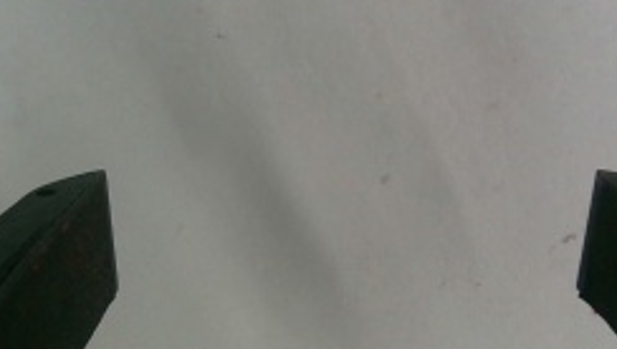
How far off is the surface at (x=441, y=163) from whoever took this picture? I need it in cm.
about 15.4 cm

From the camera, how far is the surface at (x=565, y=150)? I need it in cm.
about 15.5 cm

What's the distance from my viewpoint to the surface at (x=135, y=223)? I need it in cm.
about 15.3 cm

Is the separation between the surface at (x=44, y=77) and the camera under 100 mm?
nope

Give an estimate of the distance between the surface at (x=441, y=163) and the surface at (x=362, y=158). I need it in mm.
about 22 mm

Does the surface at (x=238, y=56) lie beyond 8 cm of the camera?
yep

